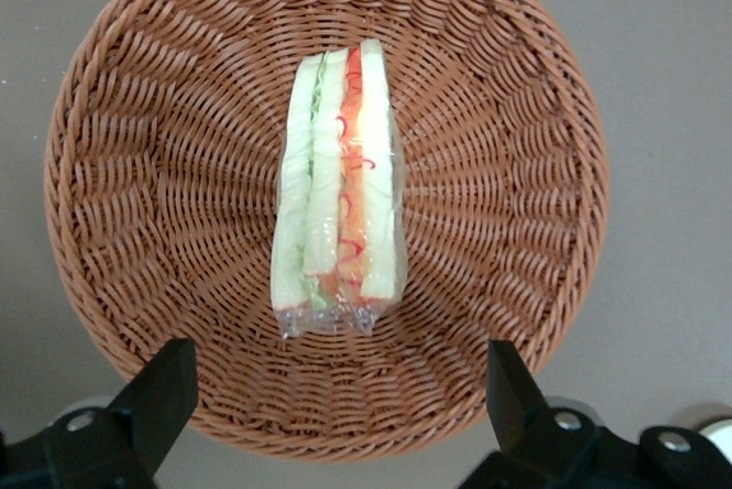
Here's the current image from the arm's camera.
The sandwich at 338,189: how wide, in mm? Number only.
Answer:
52
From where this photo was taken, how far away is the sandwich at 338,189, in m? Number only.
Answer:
0.207
